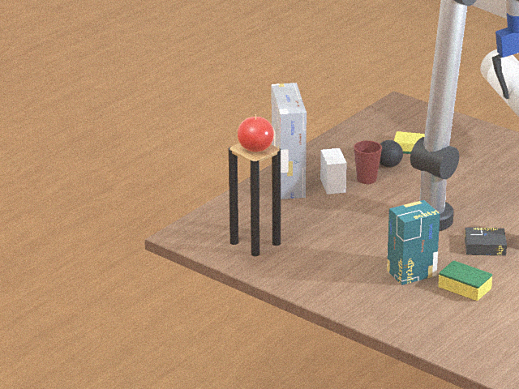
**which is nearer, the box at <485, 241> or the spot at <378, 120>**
The box at <485, 241>

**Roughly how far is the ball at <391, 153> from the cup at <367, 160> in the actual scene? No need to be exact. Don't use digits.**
Nine centimetres

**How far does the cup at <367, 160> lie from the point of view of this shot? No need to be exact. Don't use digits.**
Three hundred ninety-two centimetres

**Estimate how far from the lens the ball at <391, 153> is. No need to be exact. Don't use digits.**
Three hundred ninety-nine centimetres

